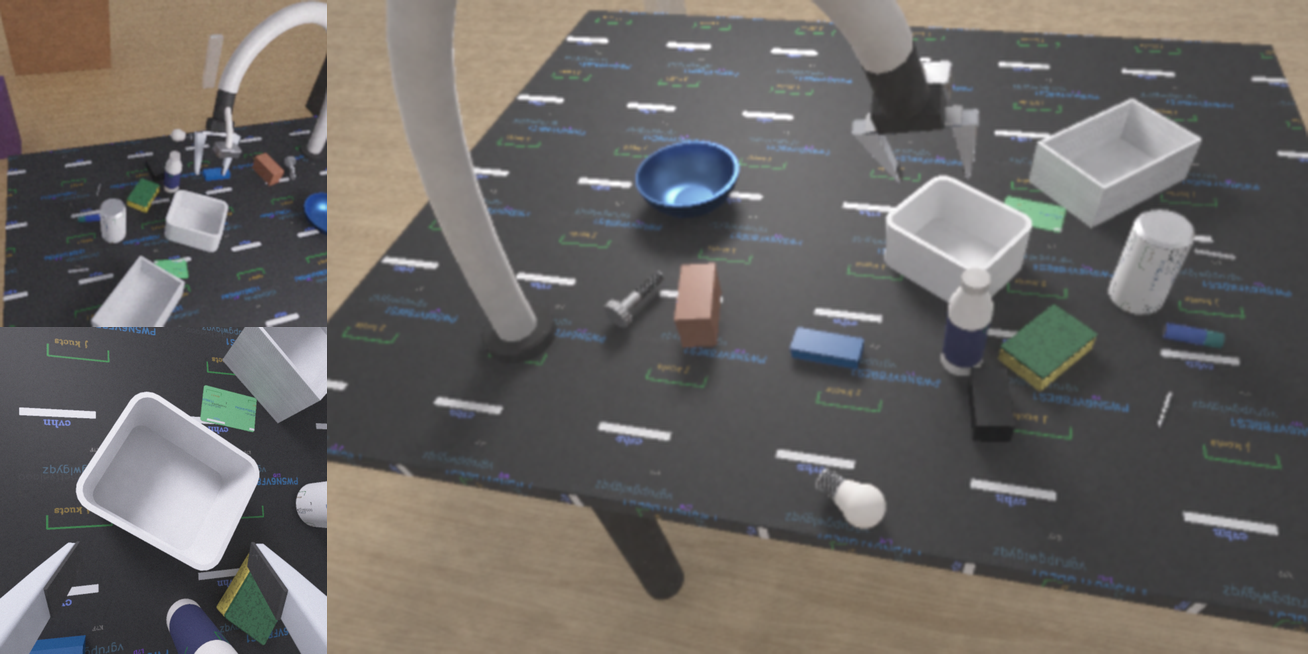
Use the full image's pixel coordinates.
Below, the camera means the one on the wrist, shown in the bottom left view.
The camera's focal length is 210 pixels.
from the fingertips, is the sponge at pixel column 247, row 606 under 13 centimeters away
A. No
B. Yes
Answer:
A.
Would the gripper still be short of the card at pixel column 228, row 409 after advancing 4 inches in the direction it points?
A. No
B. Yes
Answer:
B.
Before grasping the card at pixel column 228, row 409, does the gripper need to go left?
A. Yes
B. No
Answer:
B.
